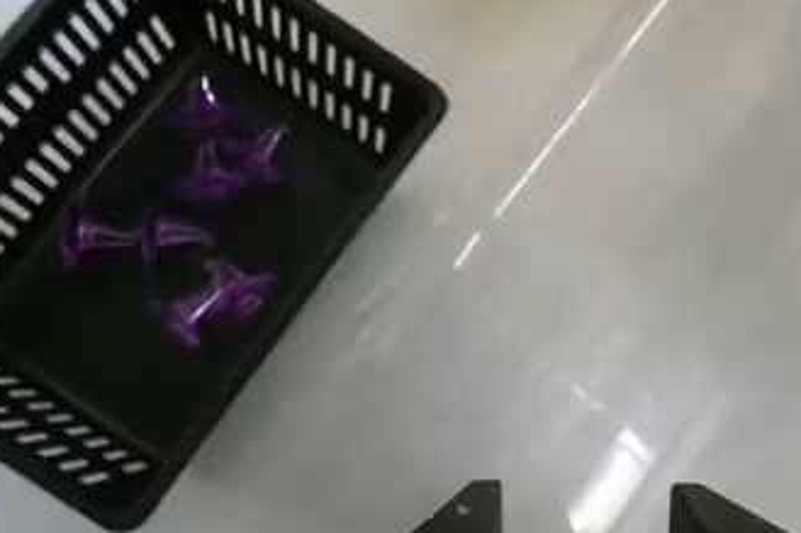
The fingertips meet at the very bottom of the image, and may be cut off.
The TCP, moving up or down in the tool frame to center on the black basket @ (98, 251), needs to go 0.6 cm up.
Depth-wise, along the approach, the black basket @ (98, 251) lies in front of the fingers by 16.5 cm.
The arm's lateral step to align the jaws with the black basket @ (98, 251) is 15.1 cm left.
